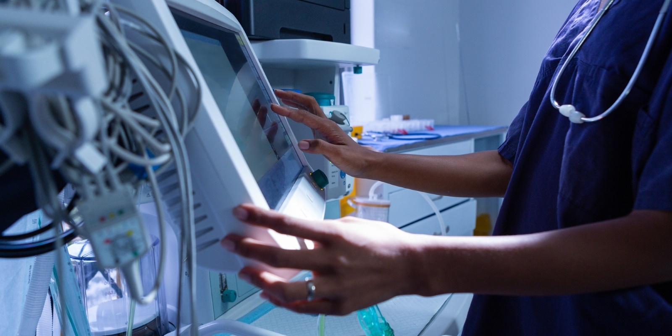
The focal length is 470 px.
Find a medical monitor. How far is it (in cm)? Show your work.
Location: (244, 106)
Edge pixels: (175, 10), (288, 191)
Size in pixels = √((288 − 175)² + (191 − 10)²) = 213 px
Physical size ≈ 26.0 cm
Depth = focal length × physical size ÷ size in pixels = 470 × 26.0 ÷ 213 = 57.4 cm
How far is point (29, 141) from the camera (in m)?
0.32
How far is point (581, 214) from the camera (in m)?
0.50
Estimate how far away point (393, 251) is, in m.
0.40
